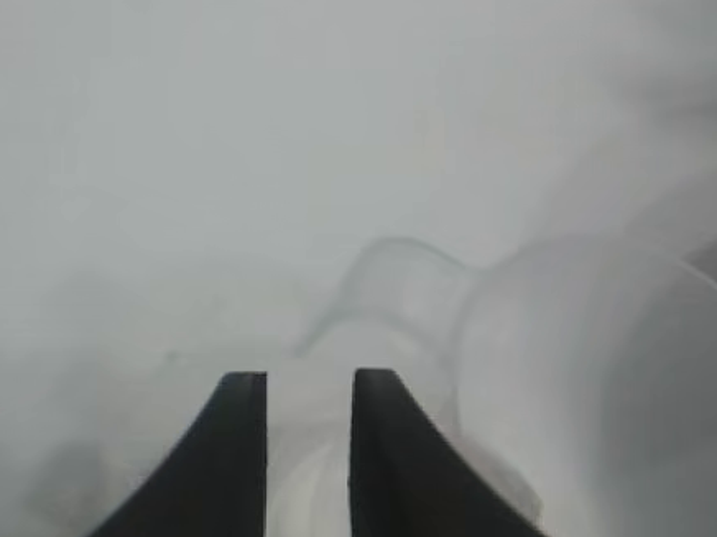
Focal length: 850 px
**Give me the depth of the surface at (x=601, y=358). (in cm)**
24.6 cm

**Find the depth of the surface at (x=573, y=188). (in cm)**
29.2 cm

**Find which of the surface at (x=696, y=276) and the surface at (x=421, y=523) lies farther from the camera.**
the surface at (x=696, y=276)

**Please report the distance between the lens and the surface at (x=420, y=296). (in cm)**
25.7 cm

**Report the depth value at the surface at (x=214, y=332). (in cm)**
24.6 cm

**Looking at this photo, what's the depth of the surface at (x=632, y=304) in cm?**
26.0 cm

